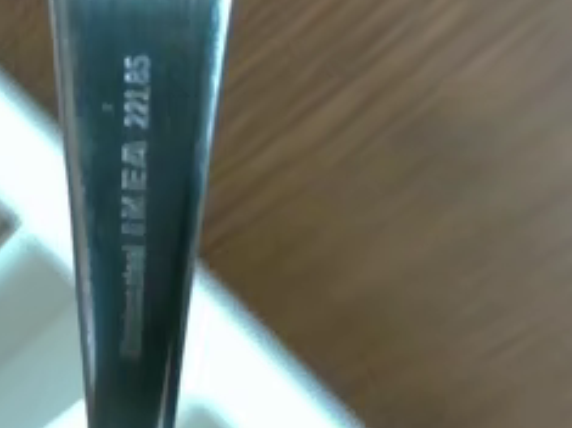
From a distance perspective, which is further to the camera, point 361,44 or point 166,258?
point 361,44

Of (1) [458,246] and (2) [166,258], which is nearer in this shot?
(2) [166,258]

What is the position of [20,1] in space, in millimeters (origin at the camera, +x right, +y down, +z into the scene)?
(-67, -54, 191)

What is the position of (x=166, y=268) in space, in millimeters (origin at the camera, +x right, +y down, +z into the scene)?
(-11, 5, 73)

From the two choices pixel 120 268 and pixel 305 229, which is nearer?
pixel 120 268

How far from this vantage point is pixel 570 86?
0.621 ft

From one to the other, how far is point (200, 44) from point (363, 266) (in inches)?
6.05

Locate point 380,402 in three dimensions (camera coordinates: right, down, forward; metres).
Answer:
(0.025, 0.052, 0.227)

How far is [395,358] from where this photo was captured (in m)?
0.221

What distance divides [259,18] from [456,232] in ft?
0.234

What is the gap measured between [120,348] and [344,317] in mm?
145

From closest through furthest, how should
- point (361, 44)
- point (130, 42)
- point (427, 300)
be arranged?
1. point (130, 42)
2. point (361, 44)
3. point (427, 300)

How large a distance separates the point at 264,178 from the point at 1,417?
114 mm

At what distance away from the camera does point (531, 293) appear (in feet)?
0.689

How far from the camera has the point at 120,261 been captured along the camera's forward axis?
0.234ft

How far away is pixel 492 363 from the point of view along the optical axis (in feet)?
0.718

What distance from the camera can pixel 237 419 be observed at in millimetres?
177

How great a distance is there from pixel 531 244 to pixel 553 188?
0.015m

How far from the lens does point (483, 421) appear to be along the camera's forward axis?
0.227 metres

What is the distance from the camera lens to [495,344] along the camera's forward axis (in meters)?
0.217

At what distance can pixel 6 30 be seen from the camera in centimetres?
19.4

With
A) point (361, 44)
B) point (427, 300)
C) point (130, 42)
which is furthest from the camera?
point (427, 300)
